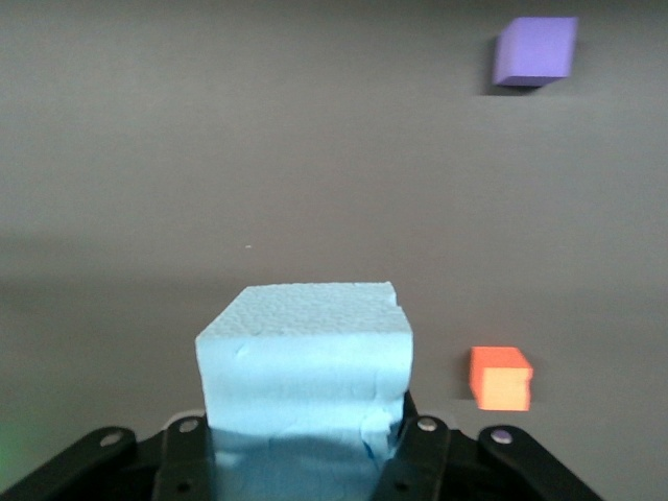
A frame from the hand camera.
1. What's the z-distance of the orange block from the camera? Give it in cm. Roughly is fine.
about 53 centimetres
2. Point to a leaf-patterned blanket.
not visible
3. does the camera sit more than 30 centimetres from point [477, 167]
yes
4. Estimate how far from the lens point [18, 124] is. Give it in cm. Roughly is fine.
about 57 centimetres
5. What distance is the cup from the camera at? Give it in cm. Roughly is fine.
can't see any cup
